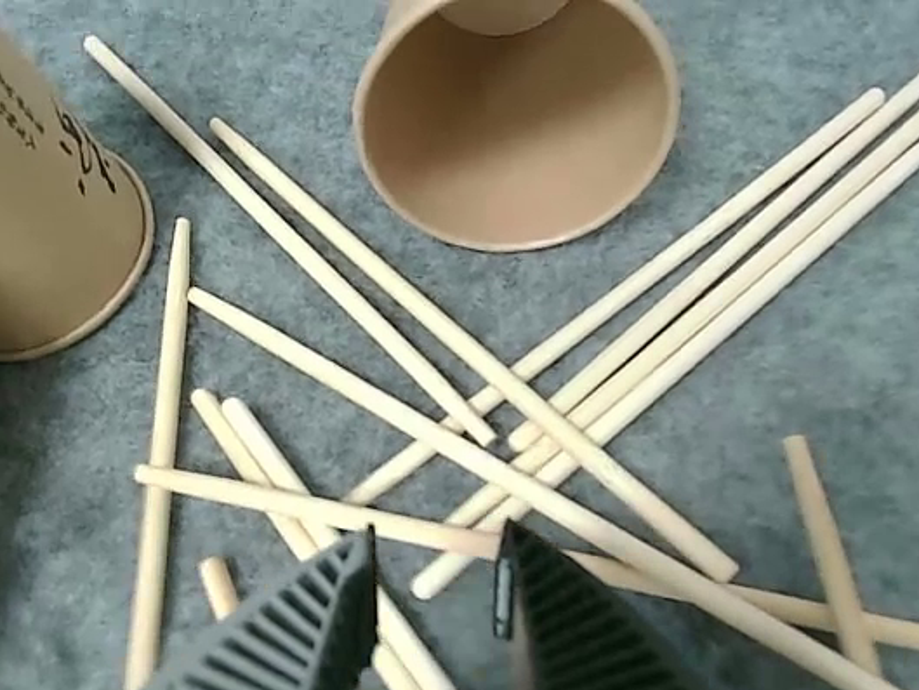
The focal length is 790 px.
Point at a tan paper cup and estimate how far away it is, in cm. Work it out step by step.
Pixel: (25, 212)
Edges: (27, 61), (27, 357)
Size in the image = 357 - 61 = 296 px
Physical size ≈ 6.4 cm
Depth = focal length * physical size / size in the image = 790 * 6.4 / 296 = 17.1 cm
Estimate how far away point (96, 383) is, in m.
0.18
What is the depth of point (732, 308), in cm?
17.8
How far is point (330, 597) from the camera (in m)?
0.11
